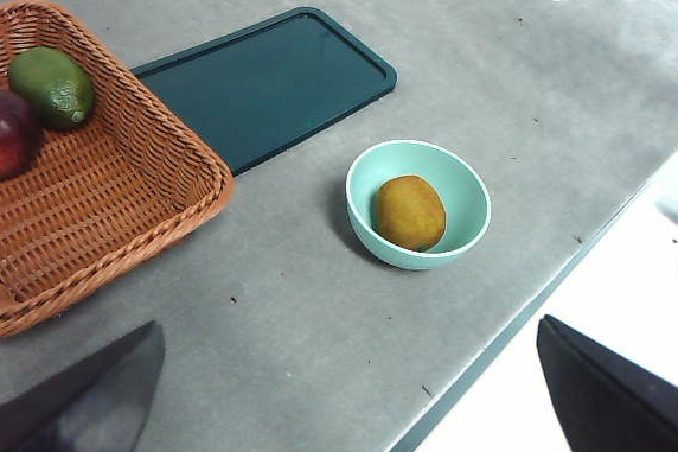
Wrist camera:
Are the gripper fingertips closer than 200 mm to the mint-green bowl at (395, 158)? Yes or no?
no

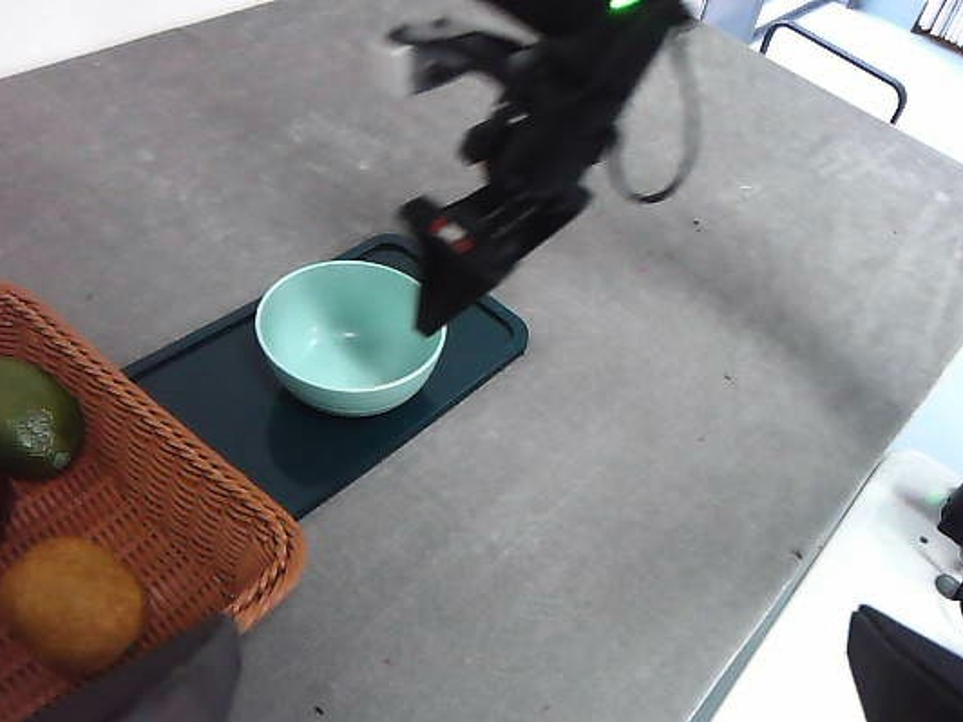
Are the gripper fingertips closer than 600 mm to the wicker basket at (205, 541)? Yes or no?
yes

